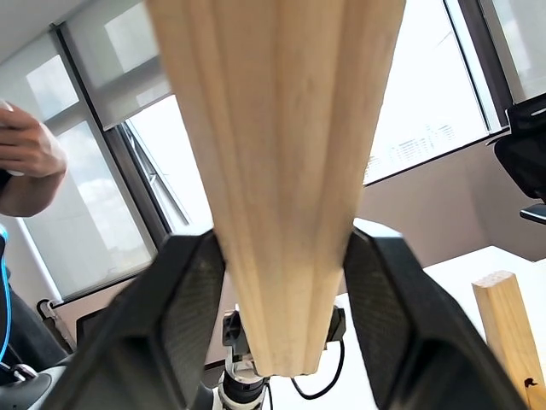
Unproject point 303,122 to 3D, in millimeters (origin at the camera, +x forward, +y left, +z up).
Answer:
(62, -6, 23)

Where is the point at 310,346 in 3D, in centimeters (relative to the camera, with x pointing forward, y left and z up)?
(12.7, -1.6, -6.4)

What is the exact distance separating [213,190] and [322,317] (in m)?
0.074

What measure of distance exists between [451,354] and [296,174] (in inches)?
2.03

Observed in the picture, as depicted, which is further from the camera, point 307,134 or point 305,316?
point 305,316

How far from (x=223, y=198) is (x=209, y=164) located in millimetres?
11

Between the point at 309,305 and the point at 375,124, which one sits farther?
the point at 309,305

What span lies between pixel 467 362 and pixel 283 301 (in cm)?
6.4

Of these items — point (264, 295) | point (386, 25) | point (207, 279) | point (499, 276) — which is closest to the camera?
point (386, 25)

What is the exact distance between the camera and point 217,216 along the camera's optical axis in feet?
0.256

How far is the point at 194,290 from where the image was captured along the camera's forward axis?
67 millimetres

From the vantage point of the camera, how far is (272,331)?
0.394 ft

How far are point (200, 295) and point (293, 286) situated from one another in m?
0.037

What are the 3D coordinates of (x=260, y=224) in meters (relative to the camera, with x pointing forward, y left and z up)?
(0.078, 0.005, -0.002)

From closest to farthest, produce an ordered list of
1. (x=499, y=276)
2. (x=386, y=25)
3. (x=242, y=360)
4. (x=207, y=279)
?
(x=386, y=25) < (x=207, y=279) < (x=499, y=276) < (x=242, y=360)

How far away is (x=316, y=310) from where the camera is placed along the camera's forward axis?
10.7 cm

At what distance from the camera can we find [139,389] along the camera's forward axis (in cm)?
5.6

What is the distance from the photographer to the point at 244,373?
333mm

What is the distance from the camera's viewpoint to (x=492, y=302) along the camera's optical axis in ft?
0.795

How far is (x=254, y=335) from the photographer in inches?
4.92

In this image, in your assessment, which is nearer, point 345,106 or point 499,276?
point 345,106

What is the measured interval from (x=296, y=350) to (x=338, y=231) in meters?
0.081

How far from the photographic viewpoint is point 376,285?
0.067 m
